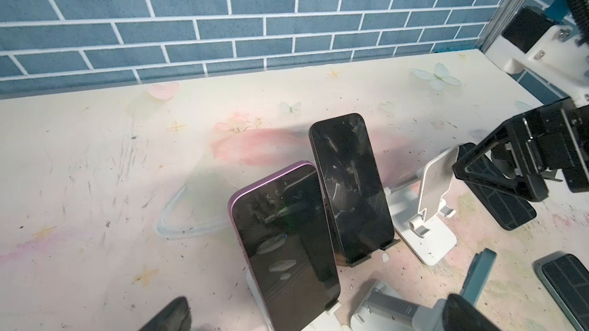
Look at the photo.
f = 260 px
Query: If the camera's view of one object were obstructed by the other after lining them up, which would be doing the obstructing, the purple-edged phone at (277,209) or the black phone at (360,221)?
[A] the purple-edged phone [B] the black phone
Result: A
Query: If depth is the z coordinate along the optical axis, pointing away from the lens, is the depth of the purple-edged phone at (277,209) higher than that of the black phone at (360,221)?
[A] no [B] yes
Result: A
